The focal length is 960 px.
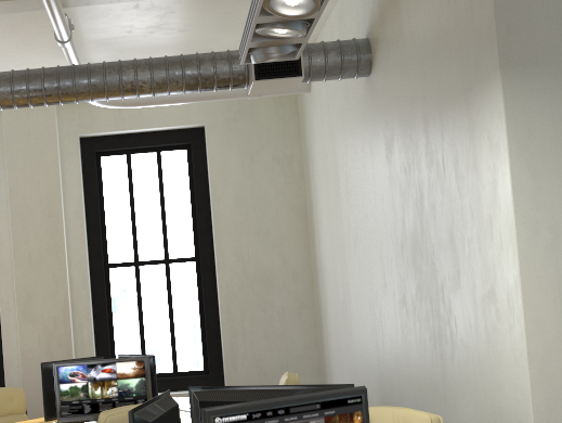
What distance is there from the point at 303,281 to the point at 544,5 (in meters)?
7.02

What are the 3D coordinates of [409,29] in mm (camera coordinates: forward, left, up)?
(7000, -855, 1238)

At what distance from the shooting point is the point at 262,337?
39.2 ft

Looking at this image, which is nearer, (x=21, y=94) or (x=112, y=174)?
(x=21, y=94)

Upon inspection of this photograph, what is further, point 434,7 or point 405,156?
point 405,156

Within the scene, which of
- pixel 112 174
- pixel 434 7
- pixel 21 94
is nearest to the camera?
pixel 434 7

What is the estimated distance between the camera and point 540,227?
208 inches

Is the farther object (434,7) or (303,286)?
(303,286)

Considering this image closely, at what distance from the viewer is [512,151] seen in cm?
530

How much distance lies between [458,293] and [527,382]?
45.0 inches

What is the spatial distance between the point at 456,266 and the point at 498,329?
30.2 inches

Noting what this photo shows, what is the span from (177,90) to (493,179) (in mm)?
3323

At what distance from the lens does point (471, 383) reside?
6107 millimetres

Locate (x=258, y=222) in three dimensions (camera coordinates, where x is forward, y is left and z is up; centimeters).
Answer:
(1208, 29, -14)

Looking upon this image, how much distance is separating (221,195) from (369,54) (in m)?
4.28

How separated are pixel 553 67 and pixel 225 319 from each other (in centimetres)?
716

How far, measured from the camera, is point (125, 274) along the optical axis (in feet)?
63.2

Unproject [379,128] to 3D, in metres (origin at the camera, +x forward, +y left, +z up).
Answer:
(8.07, -0.76, 0.66)

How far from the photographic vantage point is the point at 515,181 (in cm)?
528

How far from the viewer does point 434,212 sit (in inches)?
263

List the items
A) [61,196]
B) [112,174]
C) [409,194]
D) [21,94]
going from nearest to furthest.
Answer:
1. [409,194]
2. [21,94]
3. [61,196]
4. [112,174]

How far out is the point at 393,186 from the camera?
773cm

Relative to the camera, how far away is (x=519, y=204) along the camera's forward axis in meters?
5.27
